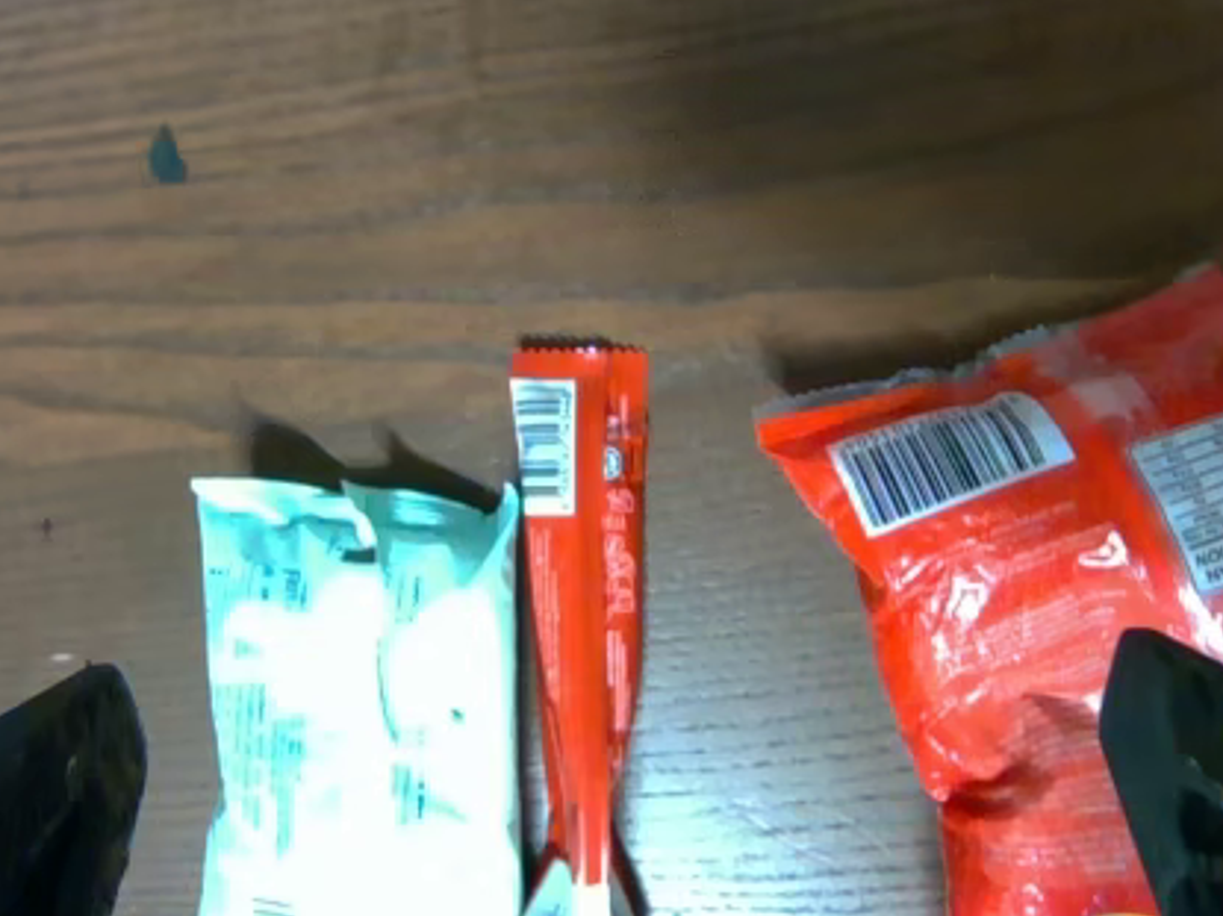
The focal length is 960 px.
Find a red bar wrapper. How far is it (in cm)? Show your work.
Pixel: (579, 387)
Opposite edges: (534, 631), (640, 631)
Size in pixels = 640 - 534 = 106 px
Physical size ≈ 2.5 cm
Distance from the camera = focal length · physical size / size in pixels = 960 · 2.5 / 106 = 22.6 cm
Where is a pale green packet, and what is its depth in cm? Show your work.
Pixel: (361, 575)
Opposite edges: (212, 699), (513, 696)
Size in pixels = √((513 - 212)² + (699 - 696)²) = 301 px
Physical size ≈ 7.0 cm
Distance from the camera = focal length · physical size / size in pixels = 960 · 7.0 / 301 = 22.3 cm
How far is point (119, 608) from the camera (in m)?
0.253
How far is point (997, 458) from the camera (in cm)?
19.3
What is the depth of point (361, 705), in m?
0.217
